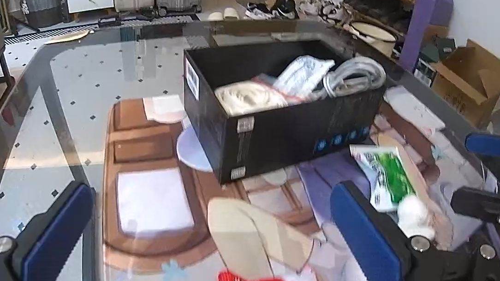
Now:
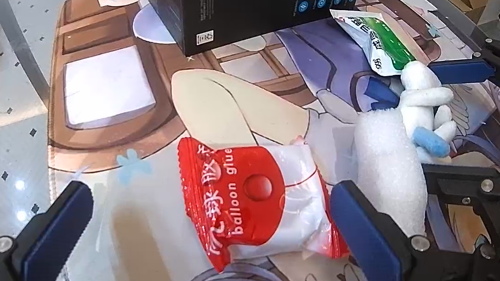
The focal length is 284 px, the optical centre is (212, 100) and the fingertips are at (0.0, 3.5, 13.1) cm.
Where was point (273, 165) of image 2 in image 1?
out of view
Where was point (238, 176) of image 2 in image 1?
out of view
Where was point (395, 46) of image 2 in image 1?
[396, 181]
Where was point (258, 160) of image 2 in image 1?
out of view
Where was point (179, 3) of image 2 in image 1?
[220, 147]
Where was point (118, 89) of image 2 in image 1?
[163, 207]
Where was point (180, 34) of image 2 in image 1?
[217, 164]
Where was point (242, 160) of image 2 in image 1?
out of view
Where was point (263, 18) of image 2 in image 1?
[287, 156]
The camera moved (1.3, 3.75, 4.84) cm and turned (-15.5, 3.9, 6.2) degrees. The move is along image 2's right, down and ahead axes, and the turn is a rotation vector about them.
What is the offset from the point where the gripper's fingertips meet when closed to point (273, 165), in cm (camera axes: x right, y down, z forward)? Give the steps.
In image 1: out of view, so can't triangulate
Depth ≈ 11.4 cm
Right of the camera = (x - centre x) * depth / focal length = (273 - 212) * 11.4 / 284 = 2.4 cm
Down from the camera = (y - centre y) * depth / focal length = (165 - 100) * 11.4 / 284 = 2.6 cm
Offset = (right, down, depth) - fingertips = (2.4, 2.6, 11.4) - (0.0, 3.5, 13.1) = (2.4, -0.9, -1.7) cm
Between the fingers? maybe
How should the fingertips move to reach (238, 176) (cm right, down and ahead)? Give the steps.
In image 1: out of view, so can't triangulate
Depth ≈ 10.9 cm
Right of the camera = (x - centre x) * depth / focal length = (238 - 212) * 10.9 / 284 = 1.0 cm
Down from the camera = (y - centre y) * depth / focal length = (176 - 100) * 10.9 / 284 = 2.9 cm
Offset = (right, down, depth) - fingertips = (1.0, 2.9, 10.9) - (0.0, 3.5, 13.1) = (1.0, -0.6, -2.2) cm
Between the fingers? maybe
